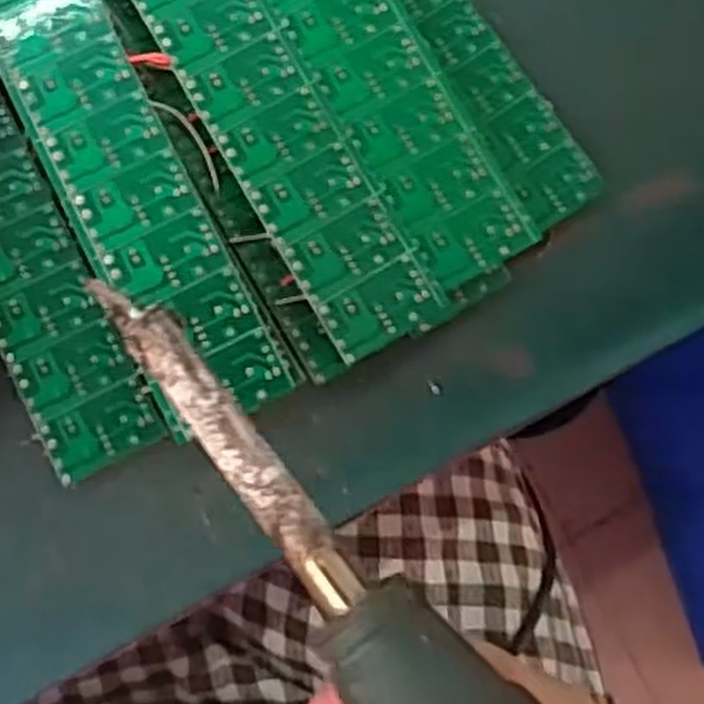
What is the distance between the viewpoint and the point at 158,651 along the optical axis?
406 millimetres

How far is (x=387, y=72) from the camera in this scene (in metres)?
0.30

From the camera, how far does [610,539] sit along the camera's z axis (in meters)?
1.21

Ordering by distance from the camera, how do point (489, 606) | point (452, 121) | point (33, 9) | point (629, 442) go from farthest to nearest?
point (629, 442)
point (489, 606)
point (452, 121)
point (33, 9)

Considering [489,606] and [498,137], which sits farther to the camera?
[489,606]

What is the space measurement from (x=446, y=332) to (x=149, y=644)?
0.19 meters

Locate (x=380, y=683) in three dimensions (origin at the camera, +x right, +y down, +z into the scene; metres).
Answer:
(0.004, 0.070, 0.226)

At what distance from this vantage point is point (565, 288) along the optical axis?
1.148ft

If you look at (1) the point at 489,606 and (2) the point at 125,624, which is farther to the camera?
(1) the point at 489,606

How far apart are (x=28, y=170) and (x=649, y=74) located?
9.22 inches

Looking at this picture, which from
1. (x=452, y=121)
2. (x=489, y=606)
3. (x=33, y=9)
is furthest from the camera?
(x=489, y=606)

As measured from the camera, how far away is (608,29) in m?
0.36

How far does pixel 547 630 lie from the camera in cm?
47.0

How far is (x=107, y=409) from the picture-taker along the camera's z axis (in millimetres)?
293

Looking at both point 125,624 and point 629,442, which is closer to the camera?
point 125,624

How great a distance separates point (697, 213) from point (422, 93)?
12.2cm

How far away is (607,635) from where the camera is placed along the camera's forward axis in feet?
3.97

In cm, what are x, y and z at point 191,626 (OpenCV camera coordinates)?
(-7.1, 11.5, 42.1)

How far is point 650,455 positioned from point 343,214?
0.93 m

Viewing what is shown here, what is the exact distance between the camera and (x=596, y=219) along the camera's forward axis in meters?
0.36

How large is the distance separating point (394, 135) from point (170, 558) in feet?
0.50

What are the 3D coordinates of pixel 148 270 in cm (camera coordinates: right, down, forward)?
(-6.2, -2.5, 27.9)

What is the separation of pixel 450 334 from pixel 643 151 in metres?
0.10
